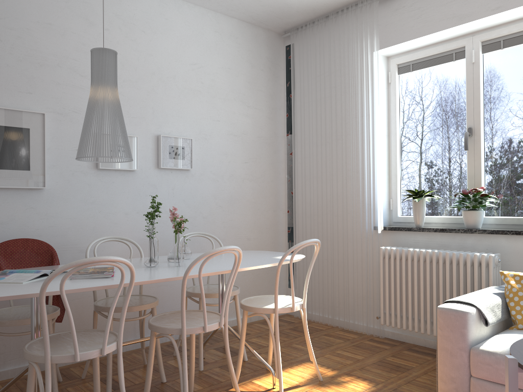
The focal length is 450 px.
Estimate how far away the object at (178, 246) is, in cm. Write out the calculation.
Edge pixels: (179, 215), (174, 265)
True span: about 28.8 cm
Span in pixels = sqrt((179 - 174)^2 + (265 - 215)^2) = 50 px
Distance from the camera = focal length * true span / span in pixels = 450 * 28.8 / 50 = 259.2 cm
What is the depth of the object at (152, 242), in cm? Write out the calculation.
Edge pixels: (151, 219), (151, 267)
True span: about 27.7 cm
Span in pixels = 267 - 219 = 48 px
Distance from the camera = focal length * true span / span in pixels = 450 * 27.7 / 48 = 259.7 cm
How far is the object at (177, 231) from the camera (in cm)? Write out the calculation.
Edge pixels: (177, 208), (175, 265)
True span: about 35.6 cm
Span in pixels = sqrt((177 - 175)^2 + (265 - 208)^2) = 57 px
Distance from the camera = focal length * true span / span in pixels = 450 * 35.6 / 57 = 281.1 cm
